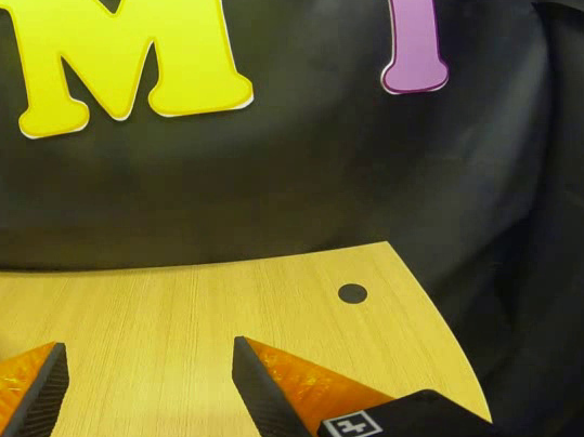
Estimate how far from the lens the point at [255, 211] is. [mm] 608 mm
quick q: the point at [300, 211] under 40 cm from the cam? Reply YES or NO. NO
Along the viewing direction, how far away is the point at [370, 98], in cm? 53.5 cm
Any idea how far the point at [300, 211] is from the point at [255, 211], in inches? 3.4 in
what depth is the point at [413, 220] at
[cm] 72.2 cm
